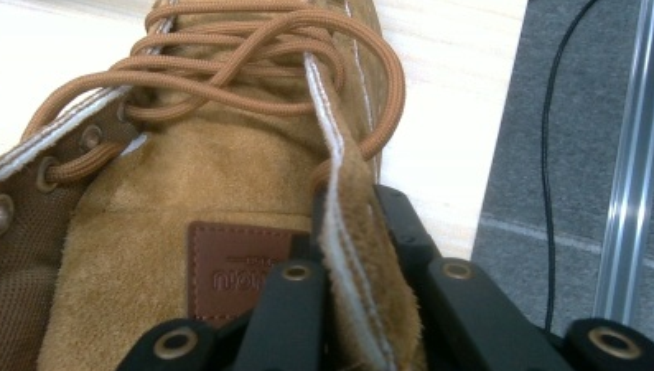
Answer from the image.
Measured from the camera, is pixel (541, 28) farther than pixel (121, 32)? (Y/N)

Y.

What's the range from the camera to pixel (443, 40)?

It's 20.8 cm away.

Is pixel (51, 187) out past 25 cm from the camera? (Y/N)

N.

